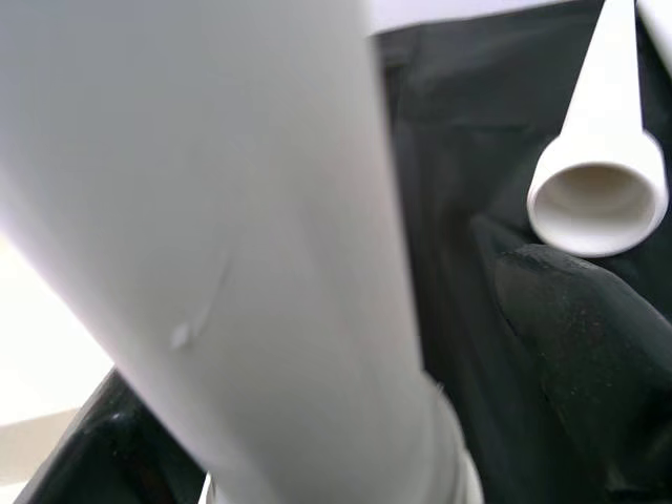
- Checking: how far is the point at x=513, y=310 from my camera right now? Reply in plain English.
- From the lens, the point at x=513, y=310 is about 3.4 inches away.
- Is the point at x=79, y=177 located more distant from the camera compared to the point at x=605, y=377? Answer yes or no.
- Yes.
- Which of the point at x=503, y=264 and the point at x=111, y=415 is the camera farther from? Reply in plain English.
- Between the point at x=503, y=264 and the point at x=111, y=415, the more distant from the lens is the point at x=503, y=264.
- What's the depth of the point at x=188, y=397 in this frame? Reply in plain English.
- The depth at the point at x=188, y=397 is 2.7 inches.
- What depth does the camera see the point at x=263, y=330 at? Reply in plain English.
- The camera sees the point at x=263, y=330 at a depth of 2.7 inches.
